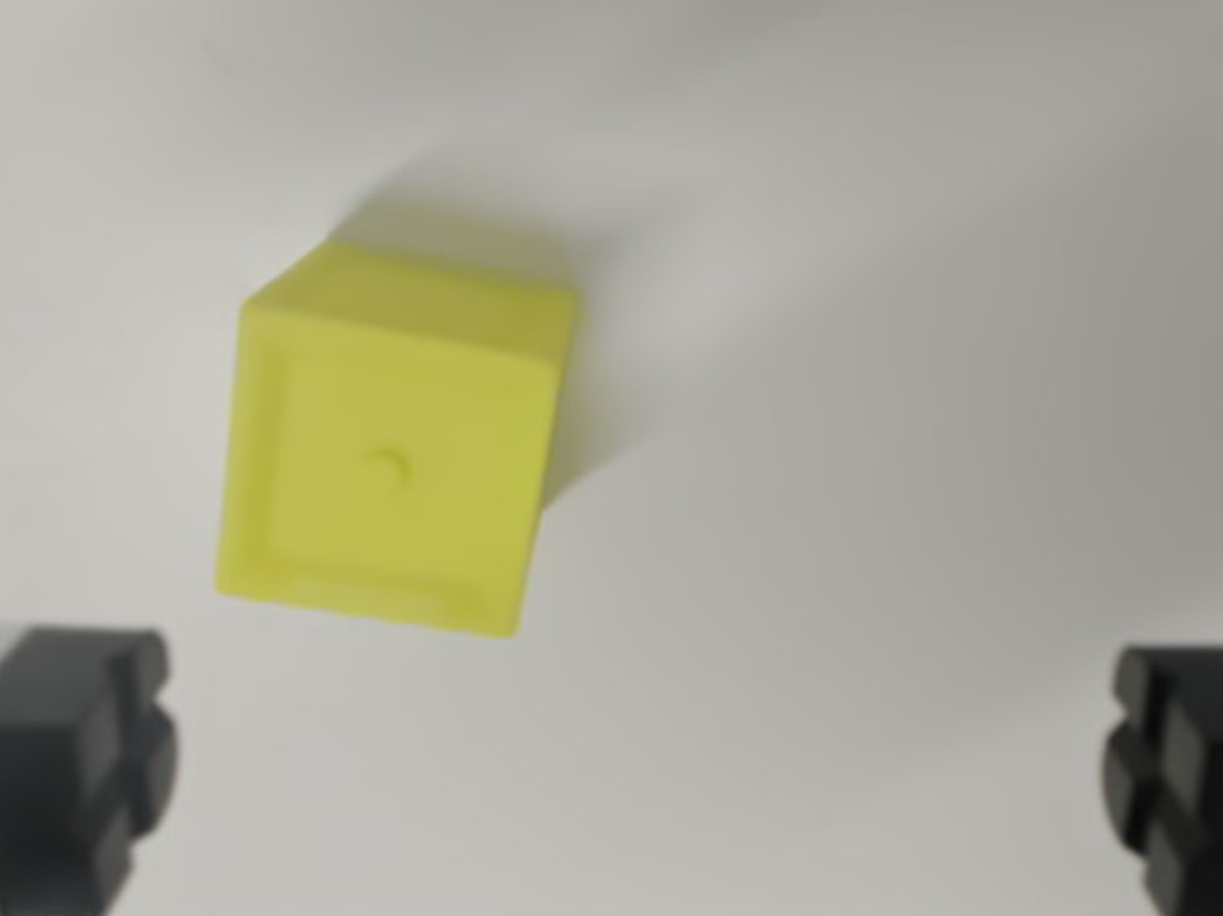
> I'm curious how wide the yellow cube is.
5.4 cm
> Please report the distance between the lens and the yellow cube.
20.5 cm
